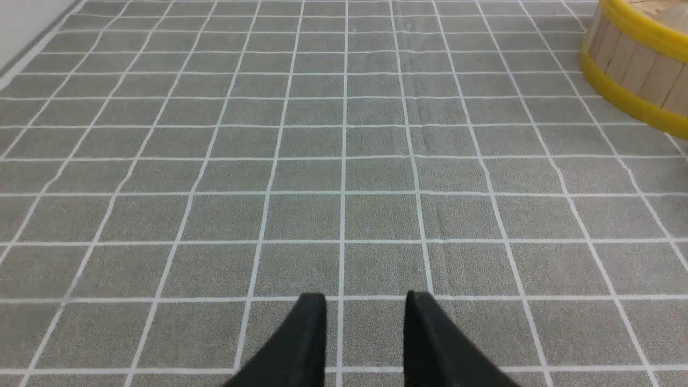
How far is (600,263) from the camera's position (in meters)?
0.278

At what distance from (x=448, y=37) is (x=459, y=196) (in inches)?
9.26

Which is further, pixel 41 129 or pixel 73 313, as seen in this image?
pixel 41 129

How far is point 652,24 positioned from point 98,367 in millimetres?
413

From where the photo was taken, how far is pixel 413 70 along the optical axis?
1.446 feet

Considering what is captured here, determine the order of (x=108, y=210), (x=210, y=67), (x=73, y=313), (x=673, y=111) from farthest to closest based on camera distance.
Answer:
(x=210, y=67) > (x=673, y=111) > (x=108, y=210) > (x=73, y=313)

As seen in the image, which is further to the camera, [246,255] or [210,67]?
[210,67]

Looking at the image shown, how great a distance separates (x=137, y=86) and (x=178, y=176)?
0.134 m

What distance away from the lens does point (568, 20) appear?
0.516m

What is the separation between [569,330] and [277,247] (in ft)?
0.535

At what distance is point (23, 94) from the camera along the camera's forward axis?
40.9 centimetres

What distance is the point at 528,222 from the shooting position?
0.302 metres

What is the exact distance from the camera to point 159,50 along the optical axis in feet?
1.529

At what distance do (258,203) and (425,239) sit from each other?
10.8 cm

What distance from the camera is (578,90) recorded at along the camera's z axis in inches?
16.33

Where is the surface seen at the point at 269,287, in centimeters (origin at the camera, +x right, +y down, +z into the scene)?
(-4.2, 4.8, 26.6)

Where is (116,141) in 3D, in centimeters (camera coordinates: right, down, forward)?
(-17.1, -4.4, 36.2)

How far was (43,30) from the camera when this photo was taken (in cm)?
48.7

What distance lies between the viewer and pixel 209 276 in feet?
0.889

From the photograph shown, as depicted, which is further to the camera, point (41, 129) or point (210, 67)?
point (210, 67)

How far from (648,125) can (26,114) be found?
0.487 meters

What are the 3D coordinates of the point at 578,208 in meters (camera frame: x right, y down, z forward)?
(0.147, 0.006, 0.310)

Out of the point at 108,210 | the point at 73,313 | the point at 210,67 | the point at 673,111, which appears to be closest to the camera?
the point at 73,313
